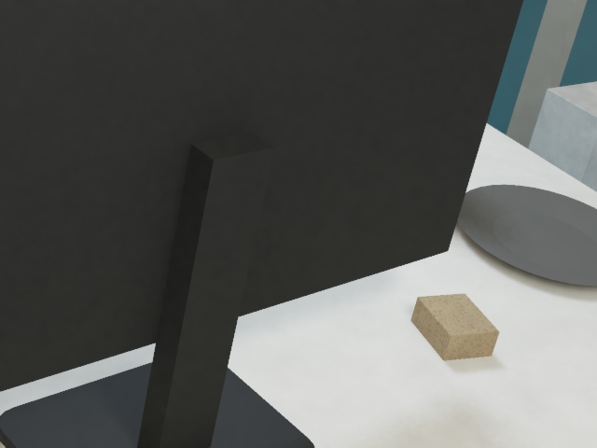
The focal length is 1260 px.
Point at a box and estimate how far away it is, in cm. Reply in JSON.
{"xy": [454, 327], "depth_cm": 120.2}
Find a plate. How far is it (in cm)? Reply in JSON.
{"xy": [534, 231], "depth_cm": 147.5}
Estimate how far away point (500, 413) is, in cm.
114.5
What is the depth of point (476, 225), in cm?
144.0
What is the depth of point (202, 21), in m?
0.812
